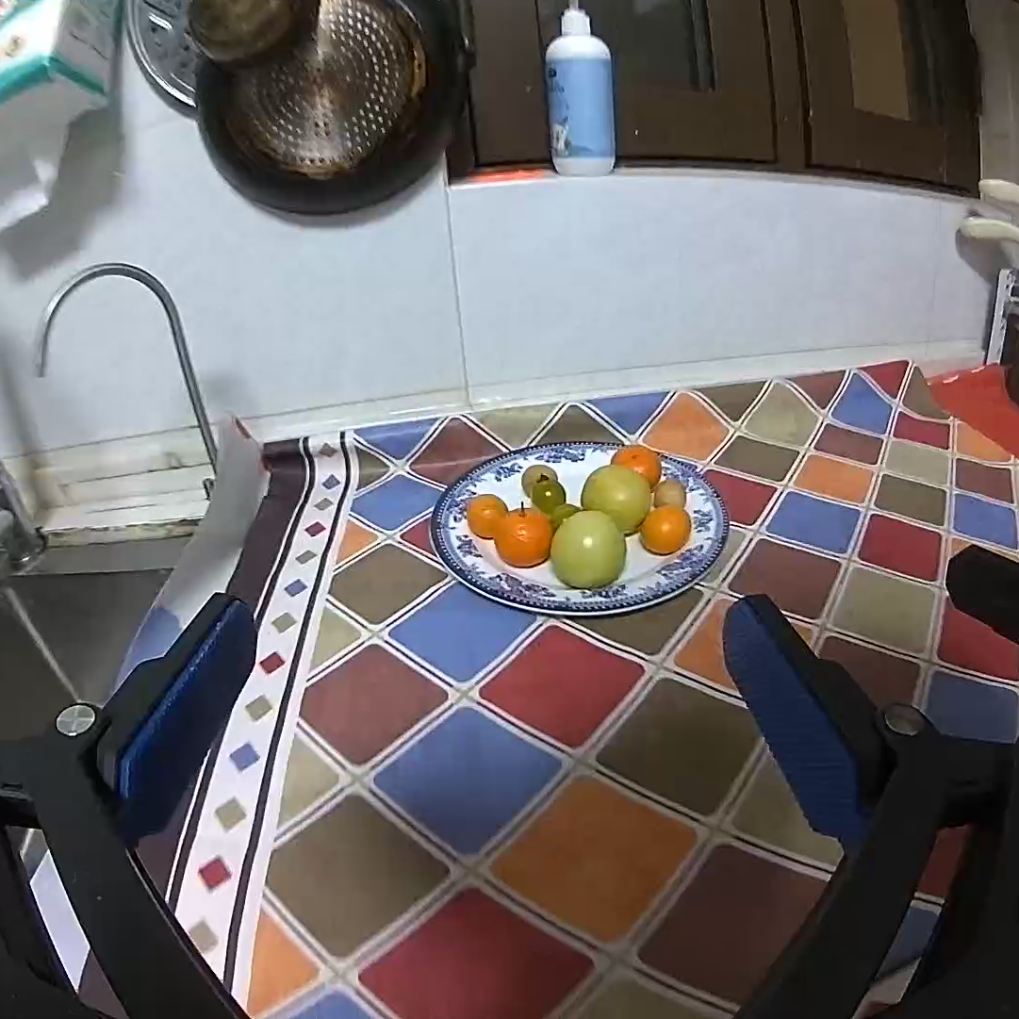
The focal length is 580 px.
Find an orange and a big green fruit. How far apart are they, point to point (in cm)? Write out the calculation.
Orange: pixel (524, 536), depth ≈ 37.8 cm
Big green fruit: pixel (587, 553), depth ≈ 34.9 cm
Difference in the image plane ≈ 3.8 cm
Depth difference = 37.8 - 34.9 = 2.9 cm
Distance = √(difference in the image plane² + depth difference²) = √(3.8² + 2.9²) = 4.8 cm
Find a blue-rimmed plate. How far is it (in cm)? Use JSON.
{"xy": [649, 579], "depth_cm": 35.3}
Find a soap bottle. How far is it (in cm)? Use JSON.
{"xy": [582, 111], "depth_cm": 45.3}
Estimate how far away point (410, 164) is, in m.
0.432
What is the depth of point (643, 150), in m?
0.529
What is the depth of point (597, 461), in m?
0.501
